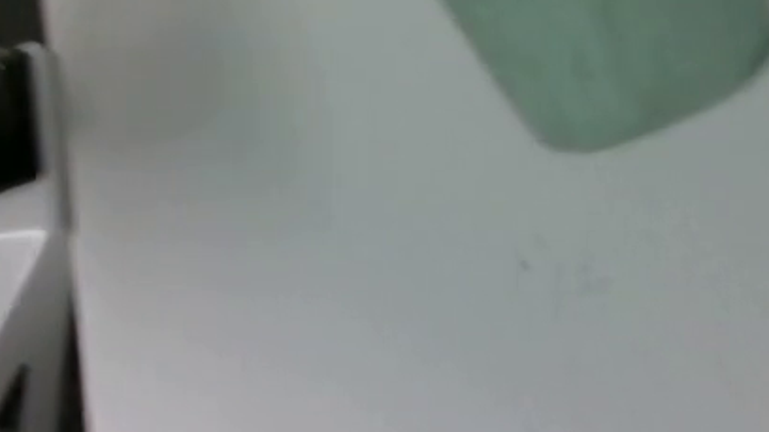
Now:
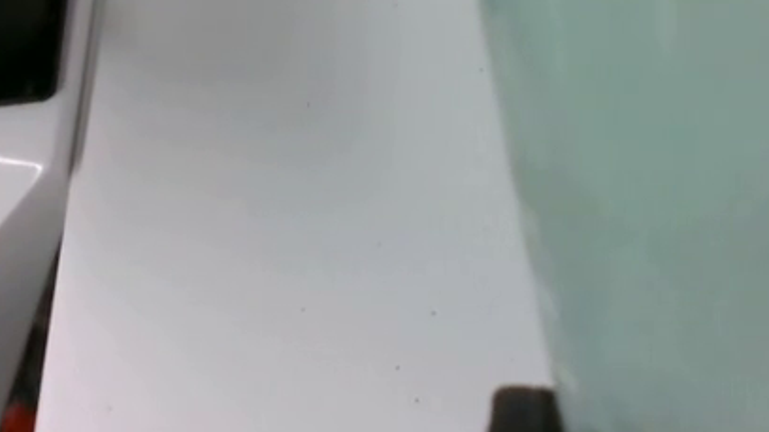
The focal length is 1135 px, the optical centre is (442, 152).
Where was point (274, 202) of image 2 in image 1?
[238, 211]
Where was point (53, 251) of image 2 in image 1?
[68, 303]
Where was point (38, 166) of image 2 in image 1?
[41, 232]
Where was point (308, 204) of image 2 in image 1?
[265, 205]
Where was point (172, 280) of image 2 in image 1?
[170, 289]
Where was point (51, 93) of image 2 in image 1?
[37, 173]
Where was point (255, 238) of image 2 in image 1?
[229, 241]
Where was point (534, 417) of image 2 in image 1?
on the gripper
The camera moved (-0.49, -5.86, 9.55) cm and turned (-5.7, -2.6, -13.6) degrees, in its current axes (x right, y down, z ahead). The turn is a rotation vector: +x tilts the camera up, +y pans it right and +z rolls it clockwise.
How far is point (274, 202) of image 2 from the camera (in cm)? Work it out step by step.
Same point in image 1: (238, 211)
Lens distortion: small
Without the rotation = (238, 211) rotated by (5.7, 2.6, 13.6) degrees = (295, 56)
Parallax in y = 56 - 202 = -146 px
Pixels from centre = 56 - 152 = -96 px
Depth = (focal length * move down - pixels from centre * move ahead) / parallax = (1135 * (-5.86) - (-96) * 9.55) / (-146) = (-6651.1 - (-916.8)) / (-146) = -5734.3 / (-146) = 39.3 cm
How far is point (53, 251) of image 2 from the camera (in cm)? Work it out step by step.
Same point in image 1: (68, 303)
Lens distortion: small
Without the rotation = (68, 303) rotated by (5.7, 2.6, 13.6) degrees = (114, 105)
Parallax in y = 105 - 251 = -146 px
Pixels from centre = 105 - 152 = -47 px
Depth = (focal length * move down - pixels from centre * move ahead) / parallax = (1135 * (-5.86) - (-47) * 9.55) / (-146) = (-6651.1 - (-448.85)) / (-146) = -6202.25 / (-146) = 42.5 cm
